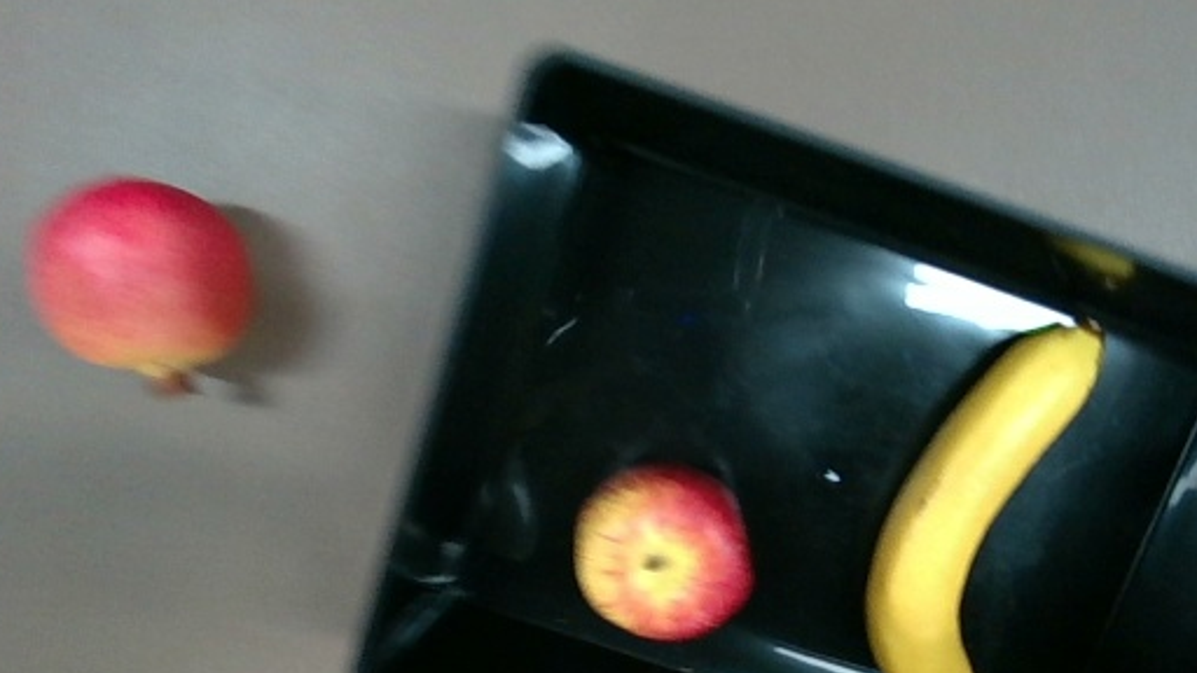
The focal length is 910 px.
<question>So the gripper opens to 13 centimeters. Is the apple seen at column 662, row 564 too wide for it?
(1) No
(2) Yes</question>
<answer>(1)</answer>
<question>in this photo, which way does the banana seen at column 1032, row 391 have to slide to end up at the tray seen at column 714, row 290: right or left?
(1) right
(2) left</question>
<answer>(2)</answer>
<question>right or left: where does the apple have to go to get to the banana?
(1) right
(2) left</question>
<answer>(1)</answer>
<question>To get the tray seen at column 714, row 290 onto the apple, is the required image direction down or up?
(1) up
(2) down</question>
<answer>(2)</answer>
<question>Moving the apple toward the banana: up or down, as seen in the picture?
(1) down
(2) up</question>
<answer>(2)</answer>
